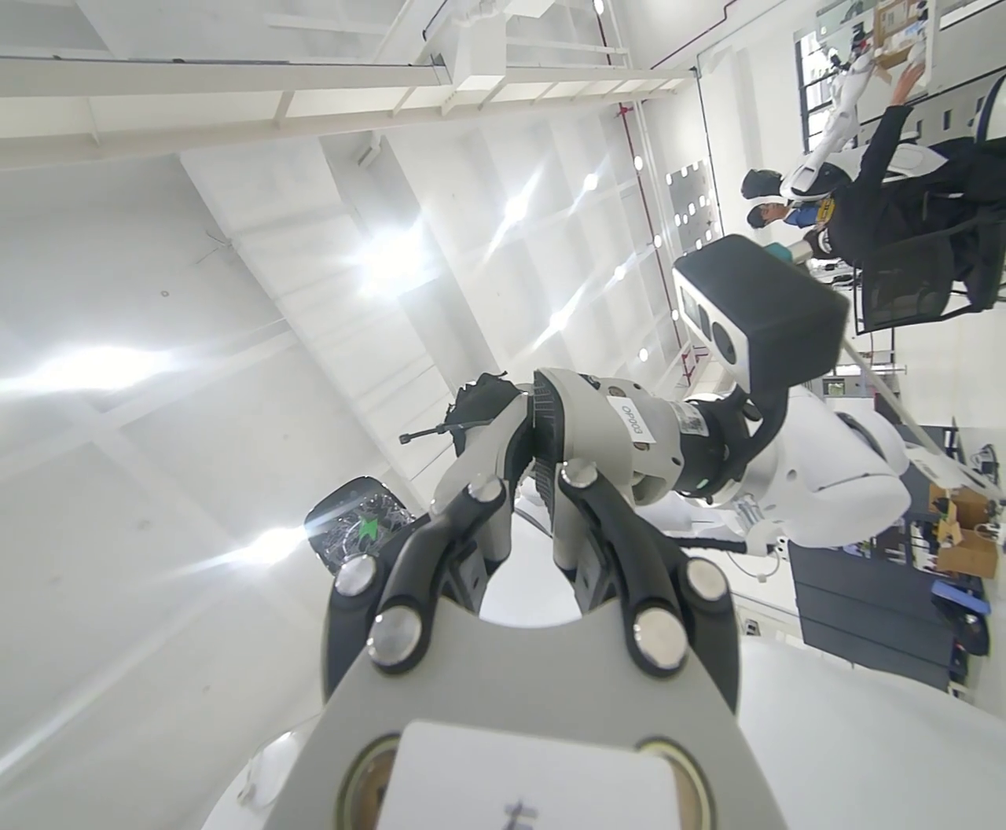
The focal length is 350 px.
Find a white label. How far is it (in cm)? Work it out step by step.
Location: (452, 776)
Endpoints: (391, 775), (673, 775)
Apparent size = 673 - 391 = 282 px
Physical size ≈ 3.5 cm
Depth = focal length × physical size / apparent size = 350 × 3.5 / 282 = 4.3 cm
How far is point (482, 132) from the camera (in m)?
5.279
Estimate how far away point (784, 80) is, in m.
5.255
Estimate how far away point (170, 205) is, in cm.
373.7
